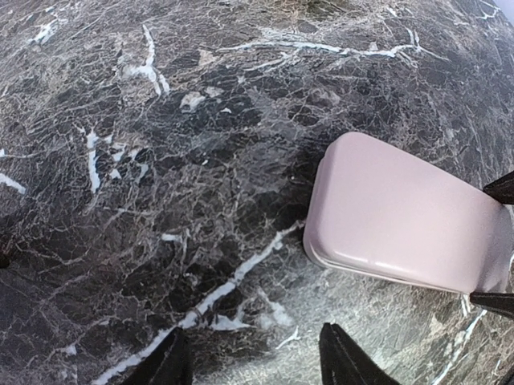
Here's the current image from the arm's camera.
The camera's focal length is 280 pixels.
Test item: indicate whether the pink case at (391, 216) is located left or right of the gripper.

Aligning the TCP with the pink case requires a shift to the right.

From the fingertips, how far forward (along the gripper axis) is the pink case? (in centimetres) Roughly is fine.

In the gripper's forward direction, the gap from the tips to the pink case measures 5 centimetres.

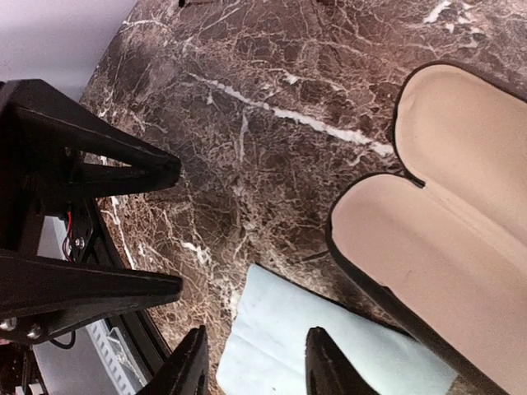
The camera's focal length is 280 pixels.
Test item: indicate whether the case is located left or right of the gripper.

Aligning the TCP with the case requires a shift to the right.

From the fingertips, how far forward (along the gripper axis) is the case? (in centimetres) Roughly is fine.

In the gripper's forward direction, the gap from the tips to the case measures 3 centimetres.

